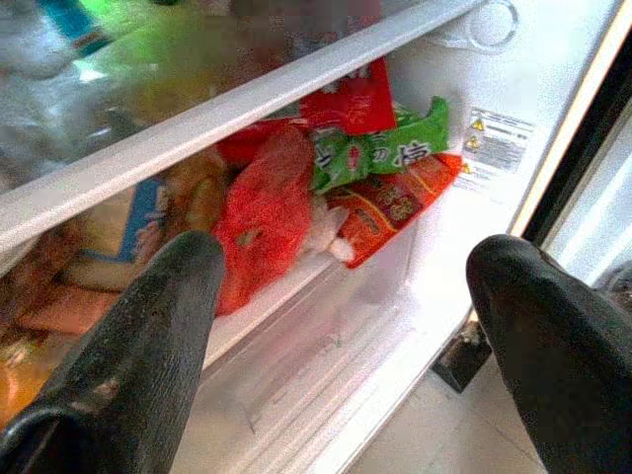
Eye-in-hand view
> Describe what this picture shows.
A gripper with two black fingers is in front of an open fridge whose shelves hold red and green packets, a red mesh bag and other food.
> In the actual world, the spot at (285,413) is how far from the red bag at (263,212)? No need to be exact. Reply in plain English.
Just about 31 centimetres.
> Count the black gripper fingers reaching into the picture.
There are two black gripper fingers.
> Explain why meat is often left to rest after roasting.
Resting lets the juices settle back into the meat, so it stays moist when cut.
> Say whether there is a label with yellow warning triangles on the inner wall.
Yes, there is.
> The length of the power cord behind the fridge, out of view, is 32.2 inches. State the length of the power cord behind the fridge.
32.2 inches
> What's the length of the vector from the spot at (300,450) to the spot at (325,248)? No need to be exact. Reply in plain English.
About 27 centimetres apart.
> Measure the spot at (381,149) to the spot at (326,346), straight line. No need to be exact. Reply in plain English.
Around 31 centimetres.
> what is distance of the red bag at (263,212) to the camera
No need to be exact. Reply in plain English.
38 centimetres.
